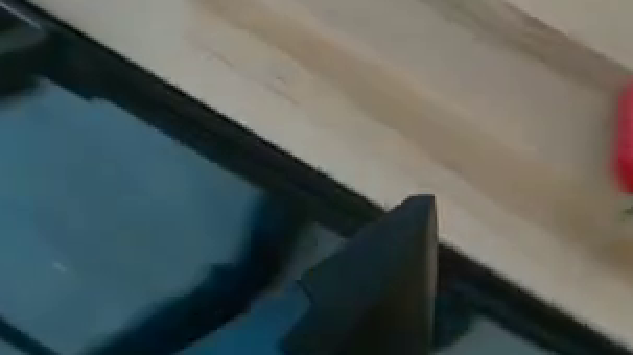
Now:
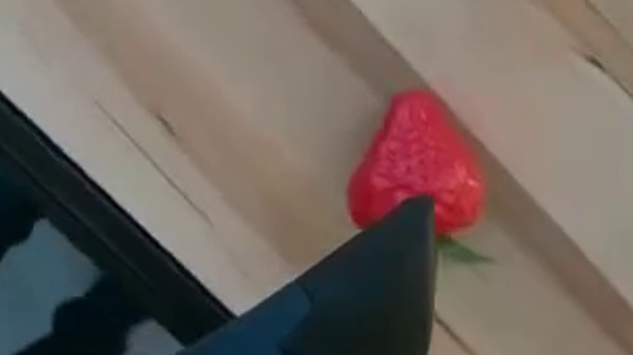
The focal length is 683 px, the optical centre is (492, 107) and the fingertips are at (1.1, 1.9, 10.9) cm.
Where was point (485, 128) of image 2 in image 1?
out of view
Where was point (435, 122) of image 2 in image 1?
out of view
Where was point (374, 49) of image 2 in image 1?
[593, 63]
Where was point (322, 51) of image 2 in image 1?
[559, 79]
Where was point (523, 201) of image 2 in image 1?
out of view
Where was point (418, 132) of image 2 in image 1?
out of view
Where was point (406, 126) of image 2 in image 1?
out of view
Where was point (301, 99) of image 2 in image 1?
[552, 119]
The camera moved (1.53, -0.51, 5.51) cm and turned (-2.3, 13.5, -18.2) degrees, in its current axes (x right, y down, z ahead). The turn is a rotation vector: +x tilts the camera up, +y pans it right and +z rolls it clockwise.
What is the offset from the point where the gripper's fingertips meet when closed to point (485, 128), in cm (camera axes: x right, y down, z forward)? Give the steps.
Match in image 1: out of view, so can't triangulate
Depth by eye ≈ 17.4 cm
Right of the camera = (x − centre x) × depth / focal length = (485 − 492) × 17.4 / 683 = -0.2 cm
Down from the camera = (y − centre y) × depth / focal length = (128 − 107) × 17.4 / 683 = 0.5 cm
Offset = (right, down, depth) − fingertips = (-0.2, 0.5, 17.4) − (1.1, 1.9, 10.9) = (-1.3, -1.4, 6.5) cm
Between the fingers? no
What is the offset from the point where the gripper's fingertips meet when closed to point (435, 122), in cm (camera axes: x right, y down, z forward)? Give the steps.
Match in image 1: out of view, so can't triangulate
Depth by eye ≈ 15.7 cm
Right of the camera = (x − centre x) × depth / focal length = (435 − 492) × 15.7 / 683 = -1.3 cm
Down from the camera = (y − centre y) × depth / focal length = (122 − 107) × 15.7 / 683 = 0.3 cm
Offset = (right, down, depth) − fingertips = (-1.3, 0.3, 15.7) − (1.1, 1.9, 10.9) = (-2.4, -1.6, 4.8) cm
Between the fingers? no
